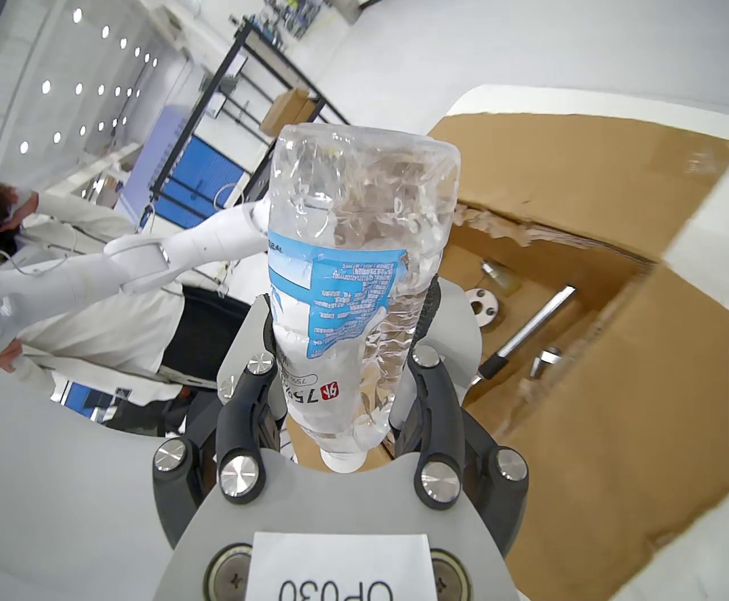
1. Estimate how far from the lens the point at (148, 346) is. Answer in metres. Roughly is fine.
around 0.67 m
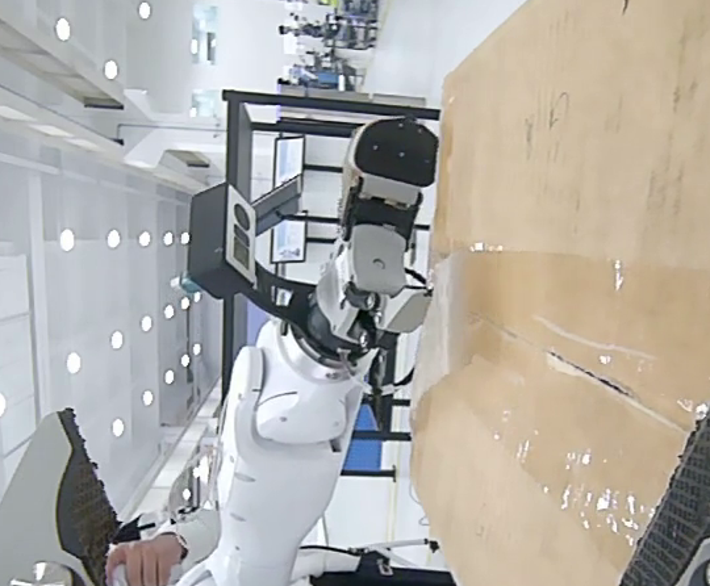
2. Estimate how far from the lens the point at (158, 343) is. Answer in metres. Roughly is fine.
around 6.41 m
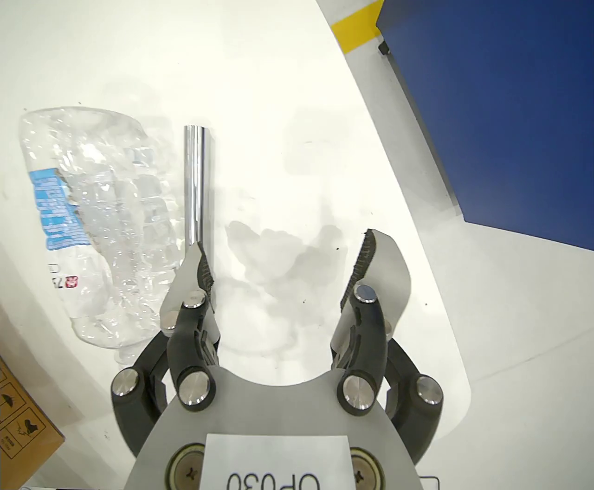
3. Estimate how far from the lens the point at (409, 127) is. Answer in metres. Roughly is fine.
around 0.69 m
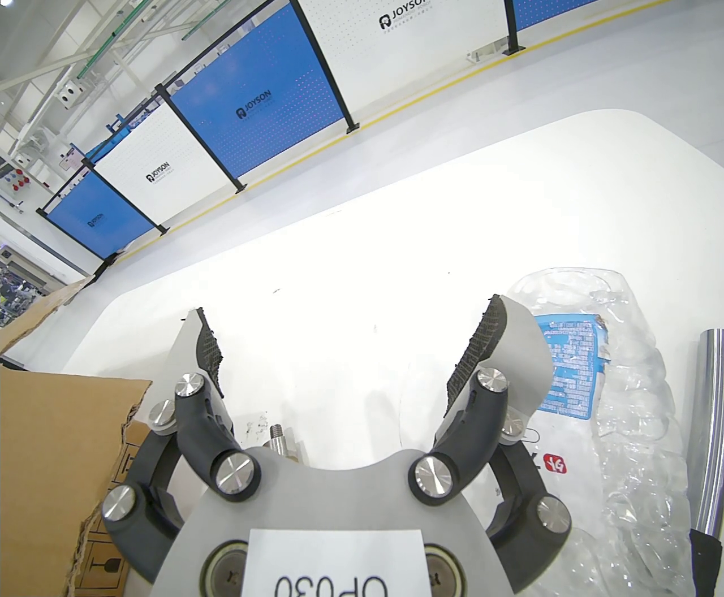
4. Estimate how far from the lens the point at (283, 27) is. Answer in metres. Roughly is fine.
around 1.92 m
